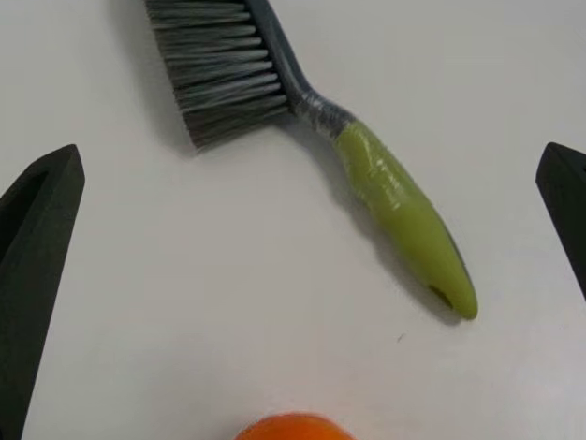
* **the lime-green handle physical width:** 26 mm
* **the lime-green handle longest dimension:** 115 mm
